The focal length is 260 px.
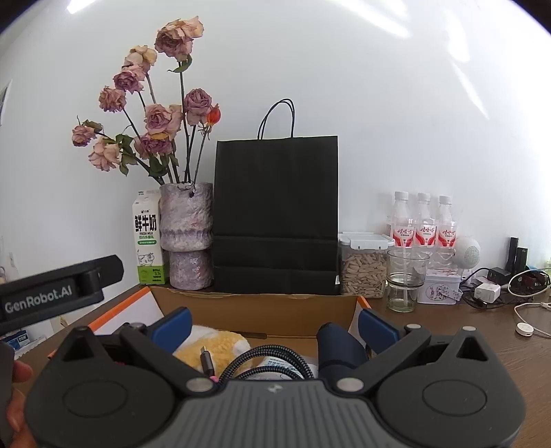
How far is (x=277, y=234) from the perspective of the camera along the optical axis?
1.684 ft

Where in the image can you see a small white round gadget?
(524, 329)

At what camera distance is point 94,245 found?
0.723 m

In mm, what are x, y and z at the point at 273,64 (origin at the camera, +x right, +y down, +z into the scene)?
(-6, -474, 537)

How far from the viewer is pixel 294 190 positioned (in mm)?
493

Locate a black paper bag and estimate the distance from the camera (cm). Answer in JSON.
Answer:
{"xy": [276, 214], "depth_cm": 50.8}

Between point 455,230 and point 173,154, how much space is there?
0.664 metres

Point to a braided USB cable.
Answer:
[267,351]

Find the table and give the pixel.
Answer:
(516, 356)

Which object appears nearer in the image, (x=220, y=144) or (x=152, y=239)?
(x=220, y=144)

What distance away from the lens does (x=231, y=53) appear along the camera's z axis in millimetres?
541

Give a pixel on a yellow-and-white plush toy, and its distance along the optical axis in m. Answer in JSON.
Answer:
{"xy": [220, 345], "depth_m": 0.251}

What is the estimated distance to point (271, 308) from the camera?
367mm

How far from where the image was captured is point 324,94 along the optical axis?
1.770ft

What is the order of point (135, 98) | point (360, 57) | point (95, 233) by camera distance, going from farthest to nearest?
point (95, 233) > point (135, 98) > point (360, 57)

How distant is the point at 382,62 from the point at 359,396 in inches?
28.78

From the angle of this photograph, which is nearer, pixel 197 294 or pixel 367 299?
pixel 197 294

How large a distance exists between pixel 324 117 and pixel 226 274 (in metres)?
0.433

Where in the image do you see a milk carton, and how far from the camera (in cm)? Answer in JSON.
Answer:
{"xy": [147, 238], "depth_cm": 57.4}

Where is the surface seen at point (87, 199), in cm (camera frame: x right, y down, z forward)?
(-64.6, -17.0, 69.4)

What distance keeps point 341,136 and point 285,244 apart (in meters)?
0.296

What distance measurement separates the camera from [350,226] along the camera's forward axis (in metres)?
0.598

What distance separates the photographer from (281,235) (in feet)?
1.680
